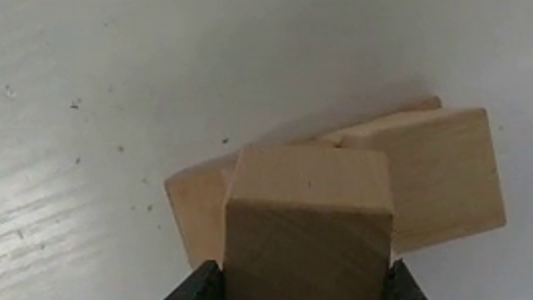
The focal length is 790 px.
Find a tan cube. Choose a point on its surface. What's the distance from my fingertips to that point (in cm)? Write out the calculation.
Where the fingertips would meet: at (300, 275), depth ≈ 14.9 cm
Tan cube: at (307, 209), depth ≈ 13.9 cm
Ahead = object depth - fingertip depth = 13.9 - 14.9 = -1.0 cm
Right of the fingertips ≈ 0.2 cm
Down from the fingertips ≈ -1.3 cm
Distance = √(ahead² + right² + down²) = √((-1.0)² + 0.2² + (-1.3)²) = 1.7 cm
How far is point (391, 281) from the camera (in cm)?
13.4
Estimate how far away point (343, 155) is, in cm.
15.9
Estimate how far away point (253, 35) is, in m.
0.246
